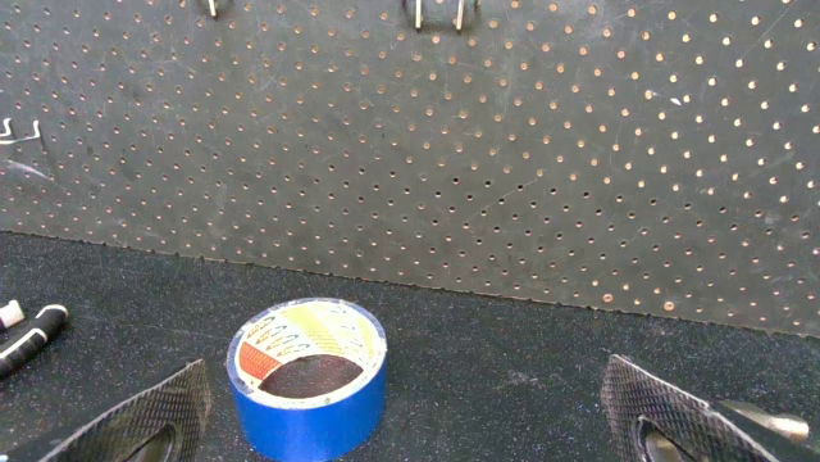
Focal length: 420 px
* **lateral correction for the pegboard @ column 556, row 154:** Right
* **the tape roll @ column 309, row 348 forward offset from the gripper tips along the gripper's pointing direction:** 151 mm
* **axial distance tip to the pegboard @ column 556, row 154:** 235 mm
* **sideways move to the tape roll @ column 309, row 348:** Left: 73 mm
